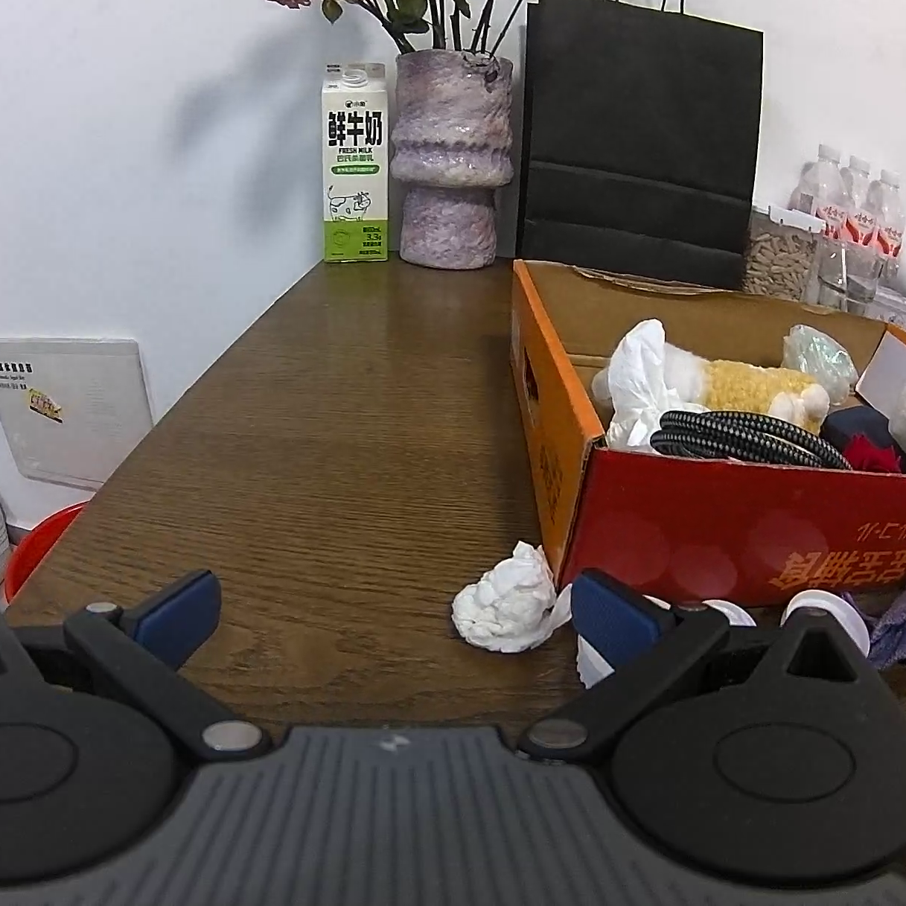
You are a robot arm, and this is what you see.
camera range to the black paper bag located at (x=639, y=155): 488 millimetres
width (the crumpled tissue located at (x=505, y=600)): 36 millimetres
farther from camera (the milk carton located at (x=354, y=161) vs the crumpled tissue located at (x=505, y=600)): the milk carton
